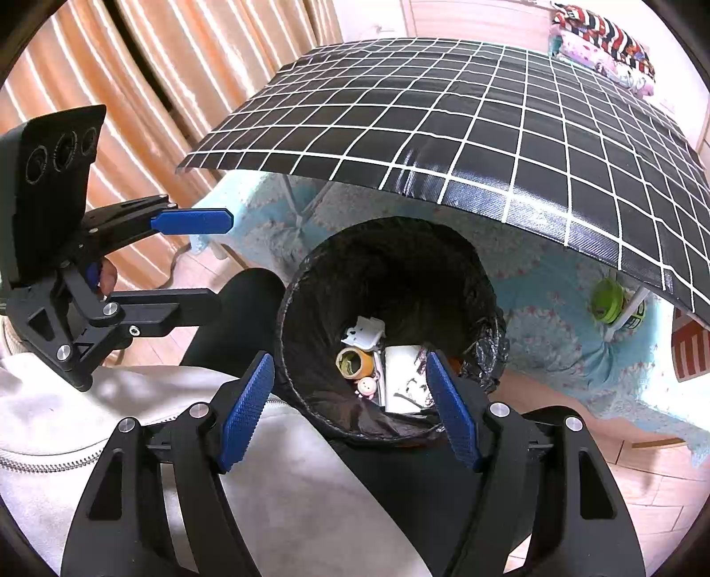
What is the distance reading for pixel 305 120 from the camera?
280 mm

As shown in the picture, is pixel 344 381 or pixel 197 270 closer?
pixel 344 381

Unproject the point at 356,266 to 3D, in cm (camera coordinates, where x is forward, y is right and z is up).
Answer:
(35.0, 0.3, 3.1)

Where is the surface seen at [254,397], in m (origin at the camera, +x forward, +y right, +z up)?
(0.089, -0.036, -0.039)

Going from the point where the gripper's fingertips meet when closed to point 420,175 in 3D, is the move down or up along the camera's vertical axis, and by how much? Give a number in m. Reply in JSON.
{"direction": "up", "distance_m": 0.125}

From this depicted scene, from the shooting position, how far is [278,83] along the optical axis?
15.82 inches

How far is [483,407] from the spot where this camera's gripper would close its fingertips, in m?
0.067

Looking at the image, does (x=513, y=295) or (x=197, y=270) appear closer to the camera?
(x=513, y=295)

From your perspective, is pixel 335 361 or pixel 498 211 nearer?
pixel 498 211

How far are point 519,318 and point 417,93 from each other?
357 millimetres

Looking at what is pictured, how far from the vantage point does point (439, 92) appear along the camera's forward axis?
9.75 inches

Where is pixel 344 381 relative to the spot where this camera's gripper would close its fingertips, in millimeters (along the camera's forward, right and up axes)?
(251, -15, -95)

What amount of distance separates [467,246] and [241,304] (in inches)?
13.73

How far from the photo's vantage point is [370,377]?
393mm

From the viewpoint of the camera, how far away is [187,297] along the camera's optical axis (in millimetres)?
100

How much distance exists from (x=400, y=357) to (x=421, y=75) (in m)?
0.409

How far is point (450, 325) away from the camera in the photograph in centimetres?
37.3

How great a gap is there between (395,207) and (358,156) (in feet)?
1.022

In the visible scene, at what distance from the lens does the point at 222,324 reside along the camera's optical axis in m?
0.392

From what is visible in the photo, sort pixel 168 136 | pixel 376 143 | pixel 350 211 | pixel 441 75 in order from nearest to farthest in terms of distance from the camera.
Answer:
pixel 376 143, pixel 441 75, pixel 350 211, pixel 168 136

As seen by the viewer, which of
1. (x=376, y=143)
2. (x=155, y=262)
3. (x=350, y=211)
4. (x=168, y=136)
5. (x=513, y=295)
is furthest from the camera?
(x=155, y=262)

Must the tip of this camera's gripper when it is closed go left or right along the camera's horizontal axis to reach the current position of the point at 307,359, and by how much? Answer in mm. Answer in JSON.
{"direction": "left", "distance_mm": 58}

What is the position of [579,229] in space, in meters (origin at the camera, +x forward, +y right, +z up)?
(0.137, 0.156, 0.043)

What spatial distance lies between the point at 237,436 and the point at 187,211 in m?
0.150

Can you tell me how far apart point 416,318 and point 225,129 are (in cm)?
43.0

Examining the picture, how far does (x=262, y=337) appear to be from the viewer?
1.269ft

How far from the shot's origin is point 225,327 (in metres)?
0.387
